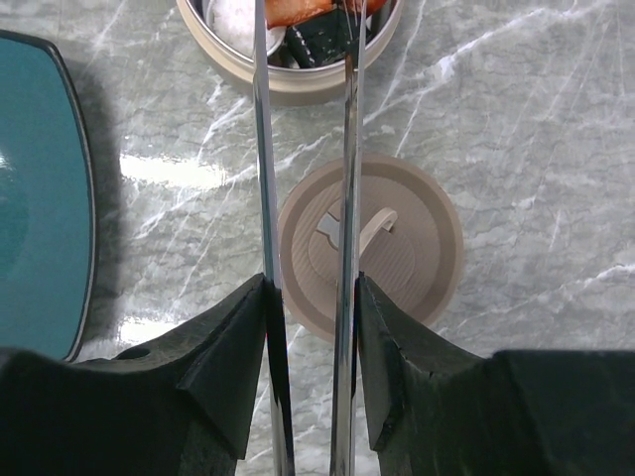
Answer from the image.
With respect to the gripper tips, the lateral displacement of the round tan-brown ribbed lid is 57 mm to the right.
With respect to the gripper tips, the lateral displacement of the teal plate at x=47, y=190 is 144 mm to the left.
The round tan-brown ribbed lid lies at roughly 237 mm from the camera.
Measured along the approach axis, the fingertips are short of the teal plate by 68 mm.
